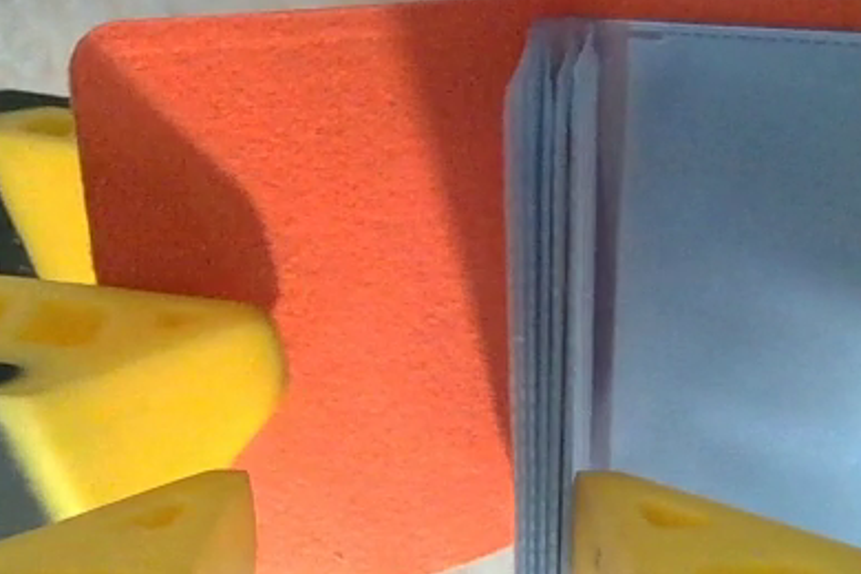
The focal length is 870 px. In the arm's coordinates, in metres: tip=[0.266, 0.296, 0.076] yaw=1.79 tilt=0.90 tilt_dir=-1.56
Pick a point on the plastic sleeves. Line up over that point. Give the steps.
Plastic sleeves: at (809, 312)
Where the gripper would land: (693, 363)
Error right in the picture ≈ 0.014 m
Error up in the picture ≈ 0.011 m
Picture right, in the arm's axes = (cos(yaw), sin(yaw)) = (cos(1.79), sin(1.79)) = (-0.217, 0.976)
Picture up, in the arm's axes = (-sin(yaw), cos(yaw)) = (-0.976, -0.217)
Move = error right × picture right + error up × picture up = 0.014 × (-0.217, 0.976) + 0.011 × (-0.976, -0.217) = (-0.014, 0.011) m
Goal = tip + move = (0.266, 0.296) + (-0.014, 0.011) = (0.252, 0.307) m
Distance to move = √((-0.014)² + 0.011²) = 0.018 m
Lined up before the move (within 0.02 m)? 0.018 < 0.02, so yes
